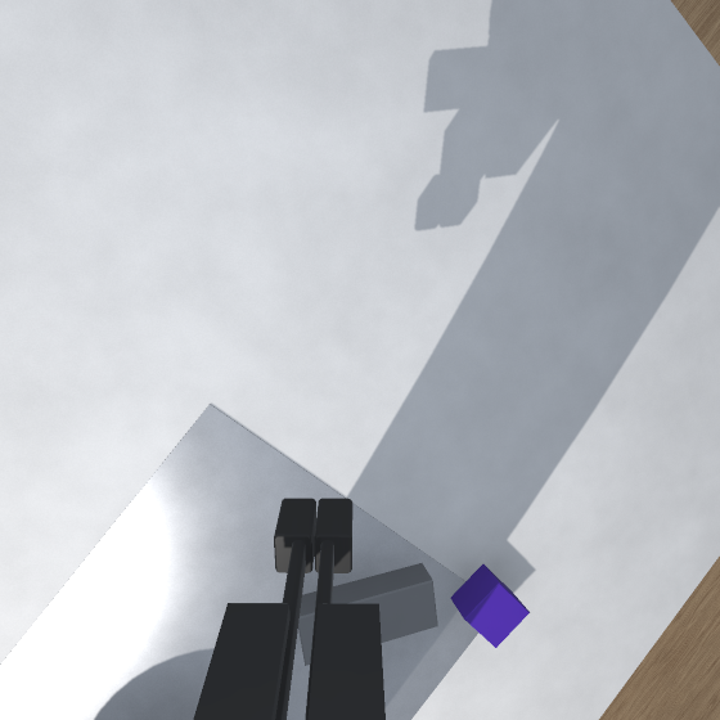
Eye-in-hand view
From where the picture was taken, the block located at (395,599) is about 281 mm away.
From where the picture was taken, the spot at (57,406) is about 243 mm away.
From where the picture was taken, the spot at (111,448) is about 252 mm away.
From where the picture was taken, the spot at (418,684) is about 318 mm away.
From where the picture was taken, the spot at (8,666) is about 256 mm away.
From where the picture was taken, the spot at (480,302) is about 287 mm away.
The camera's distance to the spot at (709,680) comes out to 1428 mm.
